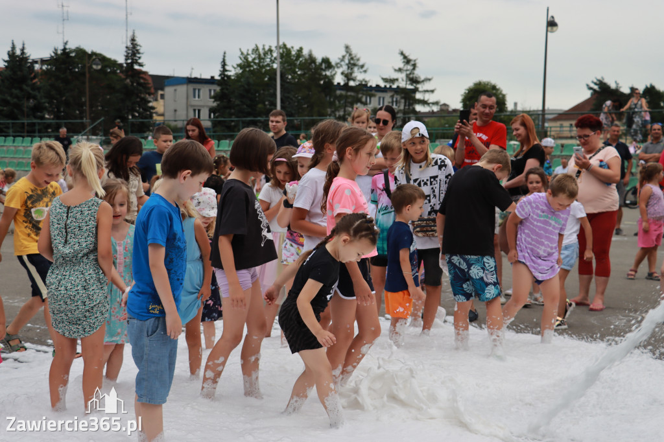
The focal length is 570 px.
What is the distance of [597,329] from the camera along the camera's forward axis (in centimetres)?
569

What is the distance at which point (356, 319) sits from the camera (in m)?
3.90

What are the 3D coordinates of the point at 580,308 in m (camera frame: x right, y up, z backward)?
(2.84, -1.00, -6.53)

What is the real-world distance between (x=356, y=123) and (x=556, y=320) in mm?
3449

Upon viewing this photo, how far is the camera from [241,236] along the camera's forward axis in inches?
144

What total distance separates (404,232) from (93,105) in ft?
224

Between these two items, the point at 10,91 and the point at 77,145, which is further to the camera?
the point at 10,91

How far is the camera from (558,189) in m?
5.14

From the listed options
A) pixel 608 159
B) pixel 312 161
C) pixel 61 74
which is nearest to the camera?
pixel 312 161

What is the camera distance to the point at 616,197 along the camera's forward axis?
6.61 m

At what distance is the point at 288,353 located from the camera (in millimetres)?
4957

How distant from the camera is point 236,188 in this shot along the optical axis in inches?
141

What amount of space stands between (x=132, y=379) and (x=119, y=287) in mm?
860

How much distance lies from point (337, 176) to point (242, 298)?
1049 mm

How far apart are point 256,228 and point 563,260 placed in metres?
4.14

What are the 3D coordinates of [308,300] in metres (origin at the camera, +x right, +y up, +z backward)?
(-0.13, -0.45, -3.25)

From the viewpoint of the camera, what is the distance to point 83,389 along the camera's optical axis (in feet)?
11.7

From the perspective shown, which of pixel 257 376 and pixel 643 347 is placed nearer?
pixel 257 376

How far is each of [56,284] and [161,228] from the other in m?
1.09

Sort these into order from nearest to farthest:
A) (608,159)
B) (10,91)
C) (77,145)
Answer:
(77,145)
(608,159)
(10,91)

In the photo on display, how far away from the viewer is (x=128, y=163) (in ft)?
19.2

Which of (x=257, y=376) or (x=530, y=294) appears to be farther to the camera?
(x=530, y=294)

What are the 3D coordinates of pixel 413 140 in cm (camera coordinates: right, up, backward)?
(74, 73, -523)
